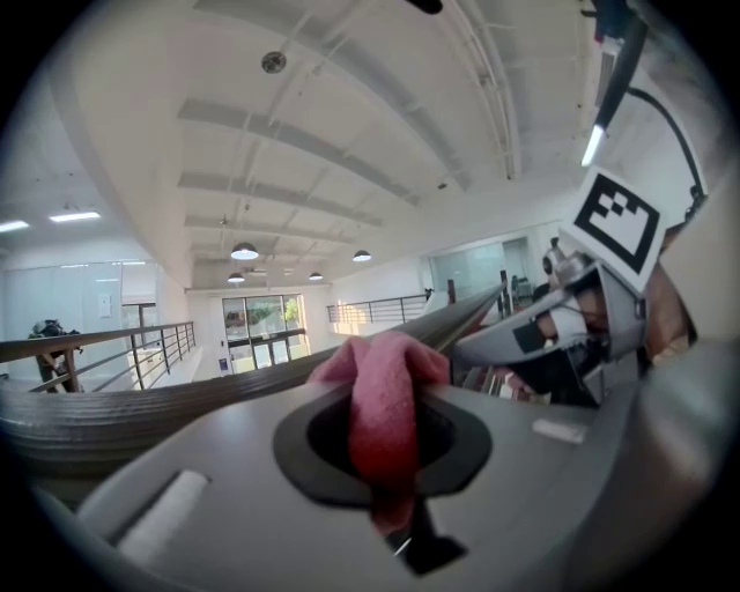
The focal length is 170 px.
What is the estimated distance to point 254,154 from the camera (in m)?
2.240

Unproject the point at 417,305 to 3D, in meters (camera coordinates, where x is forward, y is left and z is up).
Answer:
(5.479, -1.473, -0.556)

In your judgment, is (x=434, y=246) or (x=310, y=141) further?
(x=434, y=246)

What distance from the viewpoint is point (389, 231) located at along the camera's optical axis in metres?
5.646

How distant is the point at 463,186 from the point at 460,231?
1.216m

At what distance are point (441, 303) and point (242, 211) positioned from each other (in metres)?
5.482

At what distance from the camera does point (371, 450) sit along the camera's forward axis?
0.075 metres

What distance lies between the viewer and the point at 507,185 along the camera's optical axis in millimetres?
3458

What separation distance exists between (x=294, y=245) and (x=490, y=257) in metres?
6.805

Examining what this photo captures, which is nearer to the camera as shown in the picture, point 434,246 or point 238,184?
point 238,184

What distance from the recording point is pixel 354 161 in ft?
10.057

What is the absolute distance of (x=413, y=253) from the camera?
5225 mm

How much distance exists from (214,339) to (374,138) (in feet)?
25.515

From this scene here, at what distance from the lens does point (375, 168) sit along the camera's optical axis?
331.3 cm

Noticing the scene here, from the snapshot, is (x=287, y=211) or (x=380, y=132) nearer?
(x=380, y=132)

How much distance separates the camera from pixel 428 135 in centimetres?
245.6

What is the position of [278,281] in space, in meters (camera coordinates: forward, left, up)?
(5.770, 3.368, 0.253)
